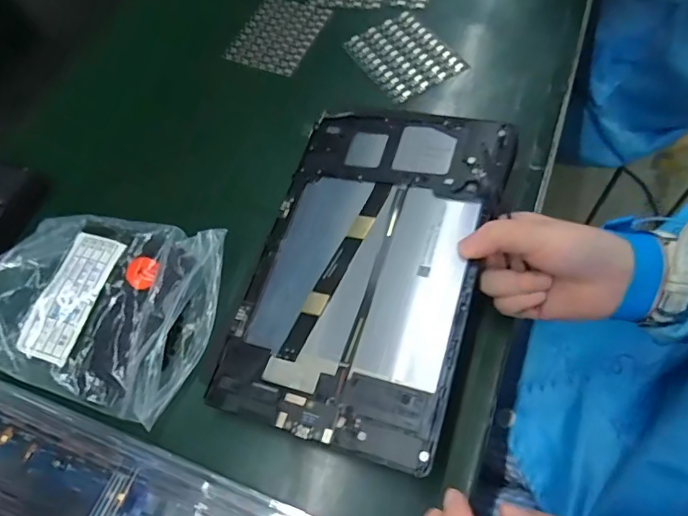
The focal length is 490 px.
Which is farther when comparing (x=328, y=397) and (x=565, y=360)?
(x=565, y=360)

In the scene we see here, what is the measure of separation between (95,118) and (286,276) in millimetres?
428

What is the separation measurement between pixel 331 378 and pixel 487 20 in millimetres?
391

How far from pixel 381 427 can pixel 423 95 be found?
0.307 m

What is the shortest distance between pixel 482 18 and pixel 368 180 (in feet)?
0.833

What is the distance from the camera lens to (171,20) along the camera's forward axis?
538 millimetres

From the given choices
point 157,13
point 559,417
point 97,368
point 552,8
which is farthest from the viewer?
point 157,13

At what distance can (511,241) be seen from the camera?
0.298m

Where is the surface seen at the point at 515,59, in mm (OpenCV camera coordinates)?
(161, -185, 461)

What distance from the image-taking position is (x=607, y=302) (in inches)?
11.74

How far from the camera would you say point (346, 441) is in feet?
0.918

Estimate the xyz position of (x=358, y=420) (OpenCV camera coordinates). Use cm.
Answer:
(0.8, 9.3, 28.3)

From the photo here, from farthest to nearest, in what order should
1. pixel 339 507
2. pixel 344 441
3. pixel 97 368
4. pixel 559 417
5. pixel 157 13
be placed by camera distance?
pixel 157 13 > pixel 559 417 > pixel 97 368 > pixel 339 507 > pixel 344 441

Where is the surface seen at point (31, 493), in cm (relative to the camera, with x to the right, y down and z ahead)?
(-19.1, 14.4, 30.0)

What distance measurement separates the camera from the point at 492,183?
326 mm

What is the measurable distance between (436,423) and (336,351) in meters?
0.074

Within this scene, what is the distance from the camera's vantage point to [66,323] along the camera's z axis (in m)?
0.355

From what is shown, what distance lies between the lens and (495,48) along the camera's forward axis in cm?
47.1

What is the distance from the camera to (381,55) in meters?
0.482

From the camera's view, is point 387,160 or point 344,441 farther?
point 387,160

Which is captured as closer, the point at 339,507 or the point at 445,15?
the point at 339,507

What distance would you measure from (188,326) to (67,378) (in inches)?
3.48

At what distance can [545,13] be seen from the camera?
48.9 cm
